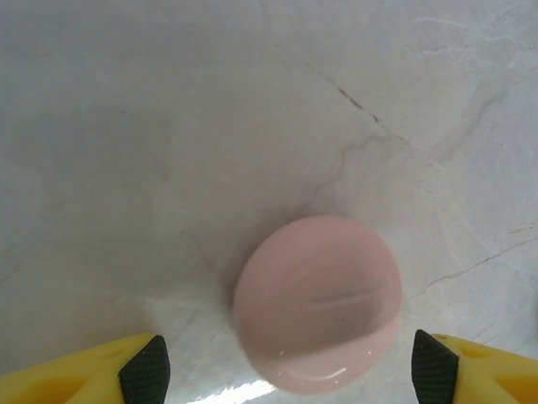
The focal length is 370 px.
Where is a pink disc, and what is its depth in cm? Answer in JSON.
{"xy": [317, 312], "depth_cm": 9.9}
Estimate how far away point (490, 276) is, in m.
0.151
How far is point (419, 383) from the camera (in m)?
0.088
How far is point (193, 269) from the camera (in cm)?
9.9
